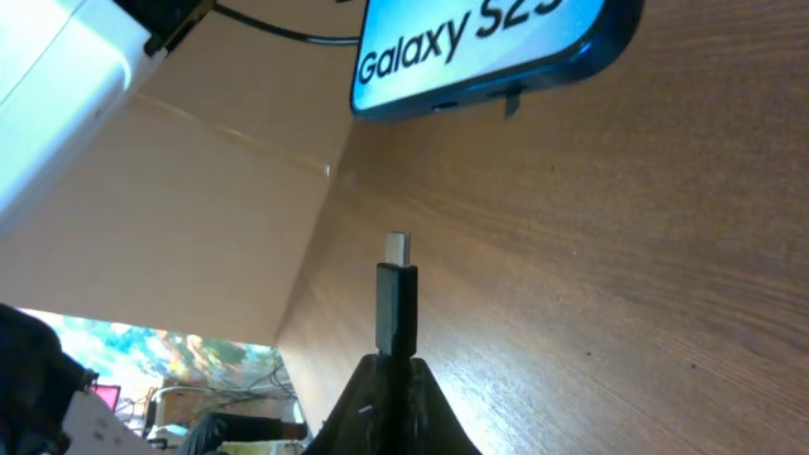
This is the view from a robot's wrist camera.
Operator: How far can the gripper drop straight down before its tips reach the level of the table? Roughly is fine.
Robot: 23 centimetres
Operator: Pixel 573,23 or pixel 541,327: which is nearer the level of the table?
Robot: pixel 541,327
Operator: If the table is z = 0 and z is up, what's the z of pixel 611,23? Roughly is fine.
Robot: 24 centimetres
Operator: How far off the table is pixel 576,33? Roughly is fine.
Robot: 24 centimetres
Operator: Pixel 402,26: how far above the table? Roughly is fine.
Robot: 25 centimetres
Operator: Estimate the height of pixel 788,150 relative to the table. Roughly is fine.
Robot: 0 centimetres
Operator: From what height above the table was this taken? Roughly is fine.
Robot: 29 centimetres
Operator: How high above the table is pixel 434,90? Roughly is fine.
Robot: 25 centimetres
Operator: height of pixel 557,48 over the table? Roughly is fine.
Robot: 24 centimetres
